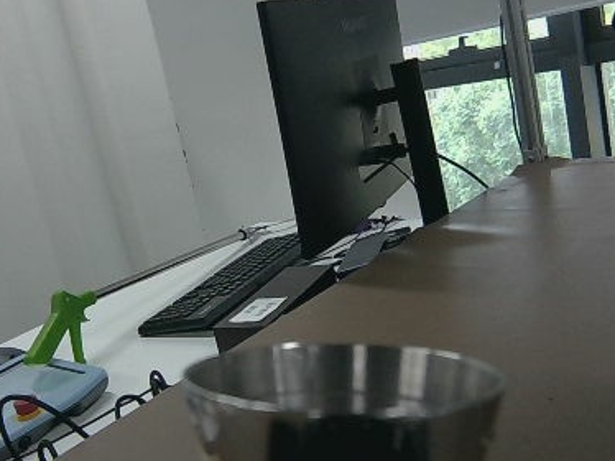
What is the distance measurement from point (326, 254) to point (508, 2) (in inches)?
20.36

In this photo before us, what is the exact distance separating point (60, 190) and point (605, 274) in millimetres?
2302

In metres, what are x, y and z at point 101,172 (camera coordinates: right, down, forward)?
(-0.720, -0.204, 2.637)

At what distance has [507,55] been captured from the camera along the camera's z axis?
1.29 m

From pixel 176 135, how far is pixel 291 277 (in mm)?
1384

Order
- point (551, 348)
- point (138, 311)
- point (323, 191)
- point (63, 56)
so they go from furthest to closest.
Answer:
point (63, 56)
point (138, 311)
point (323, 191)
point (551, 348)

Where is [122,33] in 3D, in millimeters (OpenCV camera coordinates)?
(-583, -620, 2389)

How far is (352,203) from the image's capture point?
1.07 m

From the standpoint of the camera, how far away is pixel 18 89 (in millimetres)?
2697

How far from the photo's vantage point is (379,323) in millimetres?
791

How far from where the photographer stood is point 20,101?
8.891ft

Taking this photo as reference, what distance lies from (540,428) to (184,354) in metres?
0.64

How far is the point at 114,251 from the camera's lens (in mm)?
2690

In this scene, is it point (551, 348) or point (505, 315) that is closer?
point (551, 348)

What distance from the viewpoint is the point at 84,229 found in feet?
8.67

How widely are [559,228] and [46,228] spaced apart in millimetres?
2261

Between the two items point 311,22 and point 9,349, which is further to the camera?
point 9,349

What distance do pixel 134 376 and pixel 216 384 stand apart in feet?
2.68

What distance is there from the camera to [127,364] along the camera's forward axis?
109.8 centimetres

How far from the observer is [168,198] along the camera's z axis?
2.51 metres

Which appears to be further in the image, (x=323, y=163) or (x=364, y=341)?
(x=323, y=163)

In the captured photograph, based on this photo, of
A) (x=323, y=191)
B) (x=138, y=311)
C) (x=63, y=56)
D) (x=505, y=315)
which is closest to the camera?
(x=505, y=315)

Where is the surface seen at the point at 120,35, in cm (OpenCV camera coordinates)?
(-59.0, -61.6, 239.4)
